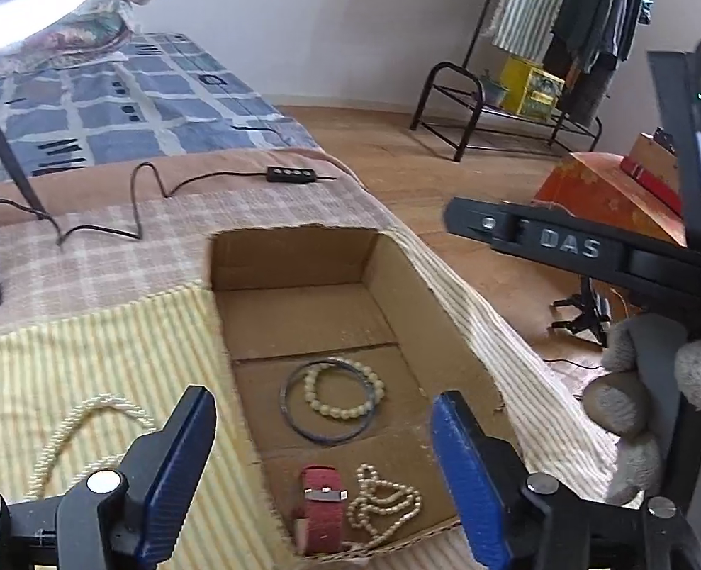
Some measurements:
Where in the image do you see a red watch, and how far from the camera (in inches)?
Answer:
(322, 508), 7.8 inches
which one is more distant point (205, 145) or point (326, 31)
Answer:
Point (326, 31).
